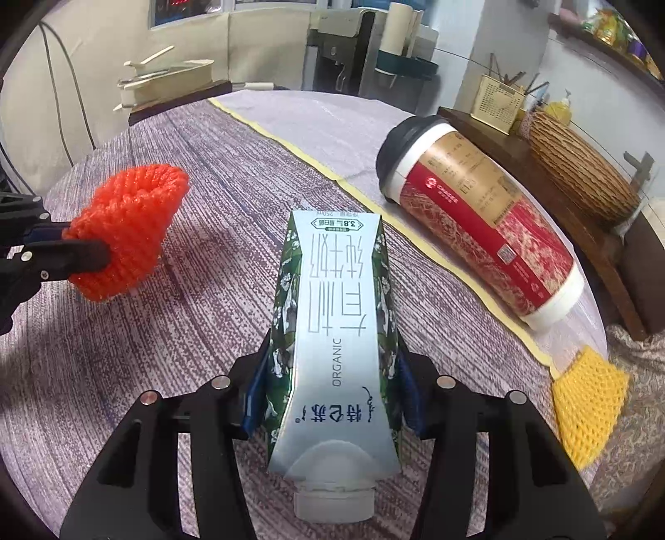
The distance between the camera and point (292, 292) comes out to 9.2 centimetres.
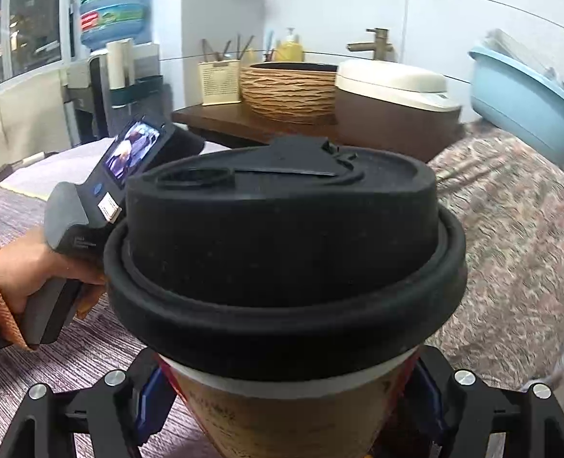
The distance between the camera and point (52, 289) comes out to 16.8 centimetres.
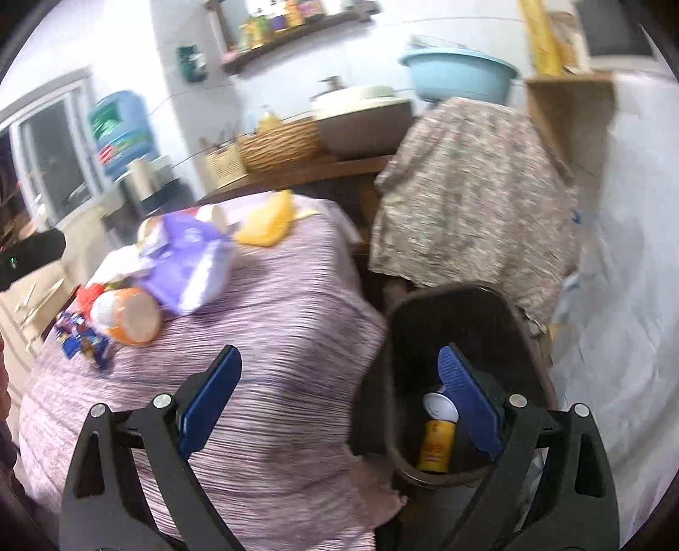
The distance between the camera and point (200, 407) comes out to 7.0 centimetres.
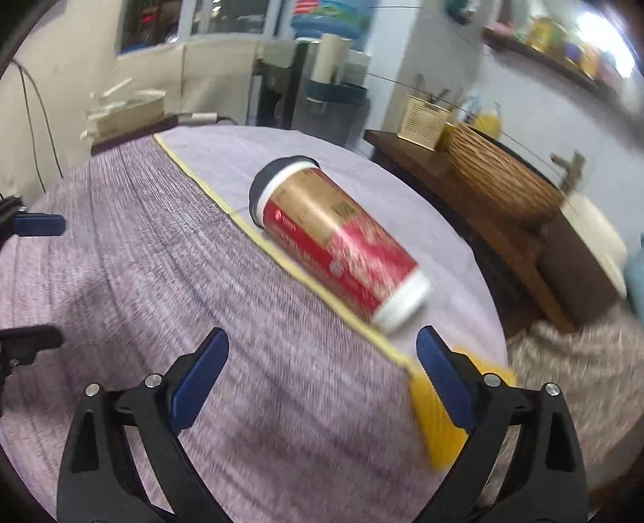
The distance between the camera and point (479, 342) comes out to 22.2 centimetres.
